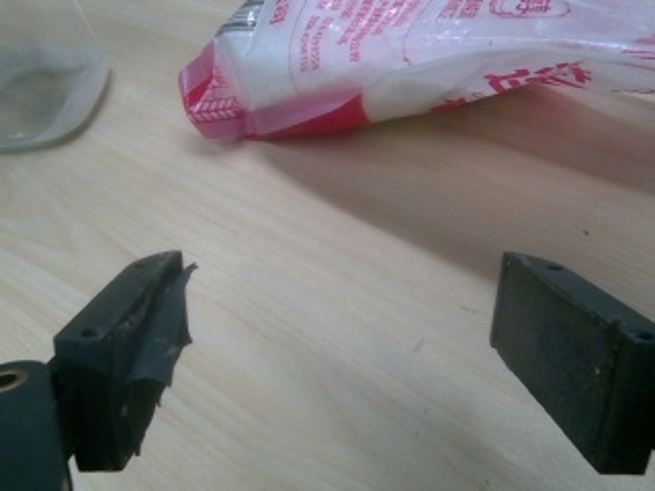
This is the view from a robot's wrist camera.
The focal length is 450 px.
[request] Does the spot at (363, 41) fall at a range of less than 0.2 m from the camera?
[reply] yes
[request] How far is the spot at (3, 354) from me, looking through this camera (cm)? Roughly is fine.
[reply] 15 cm
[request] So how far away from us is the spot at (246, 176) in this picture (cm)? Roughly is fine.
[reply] 18 cm
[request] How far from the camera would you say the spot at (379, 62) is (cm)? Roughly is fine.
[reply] 14 cm
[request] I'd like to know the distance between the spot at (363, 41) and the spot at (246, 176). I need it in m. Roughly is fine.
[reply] 0.07 m
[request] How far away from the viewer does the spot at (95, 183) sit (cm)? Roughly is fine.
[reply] 19 cm
